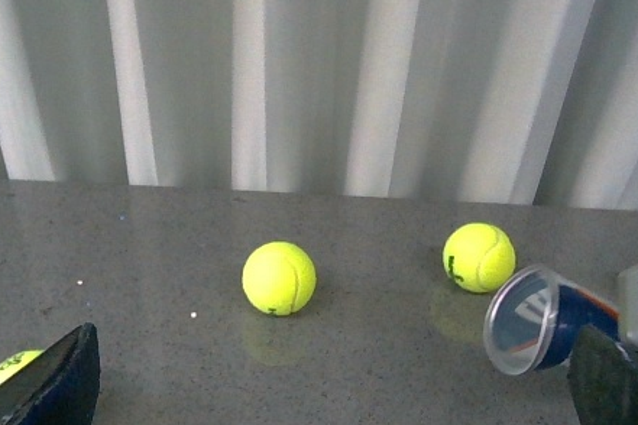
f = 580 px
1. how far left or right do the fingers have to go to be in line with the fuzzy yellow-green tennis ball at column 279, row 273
0.6 cm to the left
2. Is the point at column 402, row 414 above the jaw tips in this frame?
no
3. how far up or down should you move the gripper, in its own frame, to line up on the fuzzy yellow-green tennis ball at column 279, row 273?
22.0 cm down
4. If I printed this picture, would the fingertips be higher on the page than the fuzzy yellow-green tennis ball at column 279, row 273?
no
